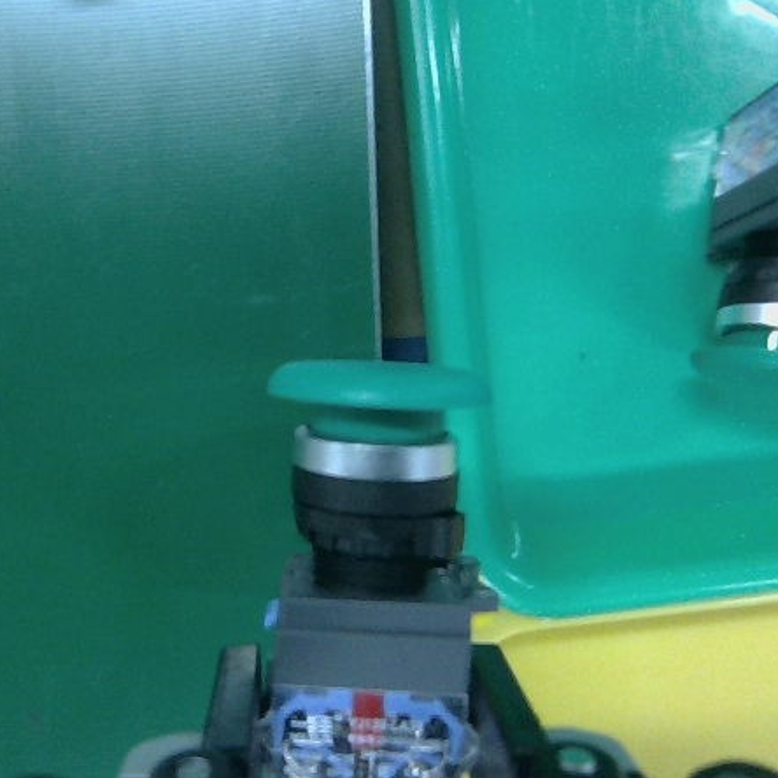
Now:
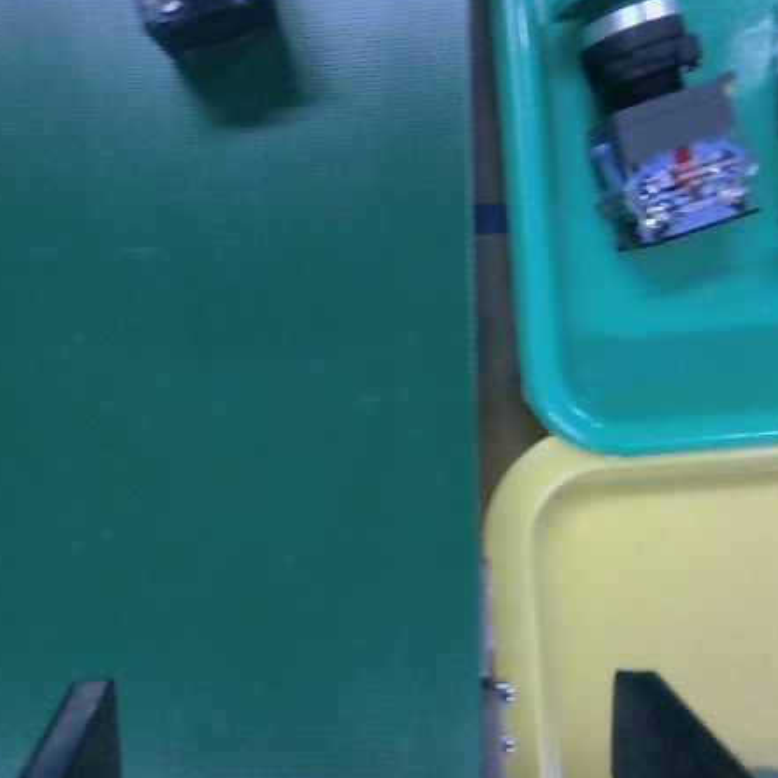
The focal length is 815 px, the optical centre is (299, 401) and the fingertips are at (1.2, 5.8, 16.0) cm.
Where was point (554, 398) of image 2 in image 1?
[486, 561]
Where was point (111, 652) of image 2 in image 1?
out of view
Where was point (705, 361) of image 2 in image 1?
[635, 503]
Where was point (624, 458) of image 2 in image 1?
[555, 620]
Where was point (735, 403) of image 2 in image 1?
[665, 555]
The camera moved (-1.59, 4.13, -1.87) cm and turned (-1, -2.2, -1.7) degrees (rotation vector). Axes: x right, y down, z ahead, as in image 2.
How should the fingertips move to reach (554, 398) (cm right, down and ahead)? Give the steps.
Match in image 1: (486, 561)
Lens distortion: small
Corrected for the turn = (486, 561) rotated by (1, 2.2, 1.7) degrees = (514, 554)
Disparity in y = 554 - 398 = 156 px
Pixels from centre = 554 - 401 = 153 px
Depth = (focal length × move down - pixels from centre × move ahead) / disparity = (815 × 4.13 - 153 × (-1.87)) / 156 = (3365.95 - (-286.11)) / 156 = 3652.06 / 156 = 23.4 cm
Right of the camera = (x - centre x) × depth / focal length = (554 - 299) × 23.4 / 815 = 7.3 cm
Down from the camera = (y - centre y) × depth / focal length = (398 - 401) × 23.4 / 815 = -0.1 cm
From the fingertips = (right, down, depth) - fingertips = (7.3, -0.1, 23.4) - (1.2, 5.8, 16.0) = (6.1, -5.9, 7.4) cm
Is that point where the fingertips would close? no
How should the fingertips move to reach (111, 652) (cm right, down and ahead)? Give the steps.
Match in image 1: out of view, so can't triangulate
Estimated depth ≈ 21.5 cm
Right of the camera = (x - centre x) × depth / focal length = (111 - 299) × 21.5 / 815 = -5.0 cm
Down from the camera = (y - centre y) × depth / focal length = (652 - 401) × 21.5 / 815 = 6.6 cm
From the fingertips = (right, down, depth) - fingertips = (-5.0, 6.6, 21.5) - (1.2, 5.8, 16.0) = (-6.2, 0.8, 5.5) cm
Is that point where the fingertips would close? no
